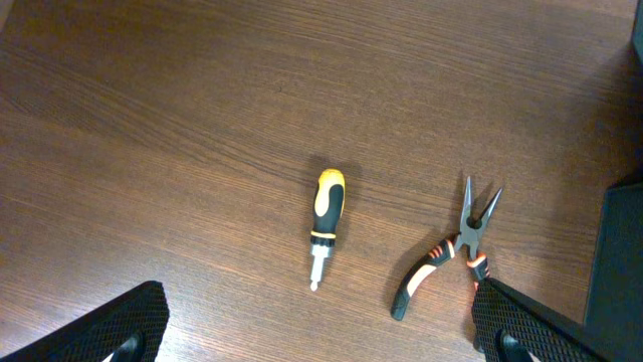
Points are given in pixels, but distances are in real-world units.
The direct distance between the spot at (401, 79) and the spot at (513, 234) works out to 19.9 cm.
The depth of the spot at (611, 228) is 30.7 cm.
From where the picture was taken, the spot at (401, 79) is about 35.8 cm away.
